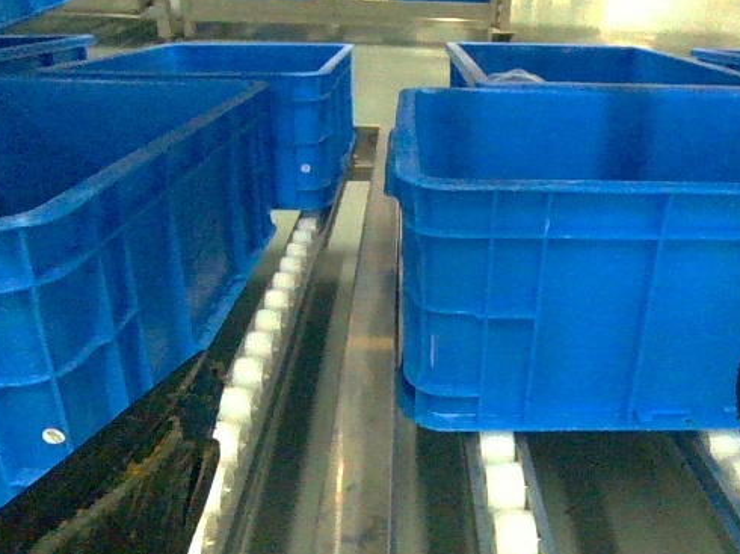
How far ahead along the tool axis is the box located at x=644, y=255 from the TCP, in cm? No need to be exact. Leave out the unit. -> 20
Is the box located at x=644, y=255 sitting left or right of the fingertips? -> right
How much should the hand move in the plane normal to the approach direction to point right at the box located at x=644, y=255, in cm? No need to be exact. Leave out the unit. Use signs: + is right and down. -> 11, 10
